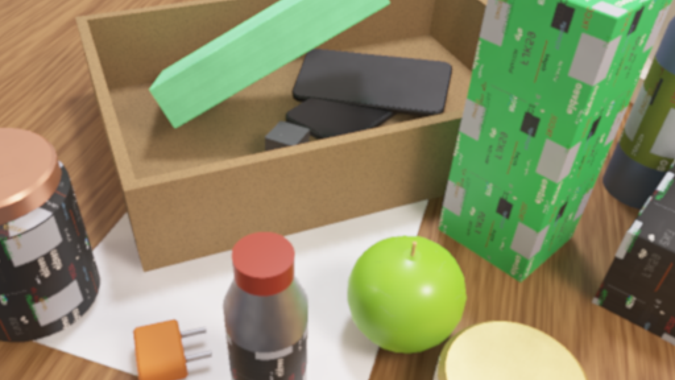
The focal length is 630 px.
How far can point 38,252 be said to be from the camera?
348mm

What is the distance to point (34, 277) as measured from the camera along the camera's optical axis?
1.163 ft

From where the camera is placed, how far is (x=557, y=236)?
456 millimetres

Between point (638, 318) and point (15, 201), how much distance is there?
38.9 centimetres

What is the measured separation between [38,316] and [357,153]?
0.768 feet

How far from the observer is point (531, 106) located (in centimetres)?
38.1

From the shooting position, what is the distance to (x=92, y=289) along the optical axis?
40.4 centimetres

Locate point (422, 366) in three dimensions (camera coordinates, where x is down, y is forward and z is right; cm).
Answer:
(11.1, 39.1, 5.3)

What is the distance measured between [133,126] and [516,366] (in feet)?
1.283

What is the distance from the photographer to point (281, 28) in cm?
50.5

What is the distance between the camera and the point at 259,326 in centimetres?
29.8

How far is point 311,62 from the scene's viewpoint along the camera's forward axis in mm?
633

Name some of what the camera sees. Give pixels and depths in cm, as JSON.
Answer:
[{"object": "jar", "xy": [7, 232], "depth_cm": 33.0}, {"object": "phone", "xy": [375, 82], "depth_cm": 61.0}]

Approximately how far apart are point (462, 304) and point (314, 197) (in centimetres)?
14.1

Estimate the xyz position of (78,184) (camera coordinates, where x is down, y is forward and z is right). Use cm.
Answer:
(-0.5, 51.0, -21.2)
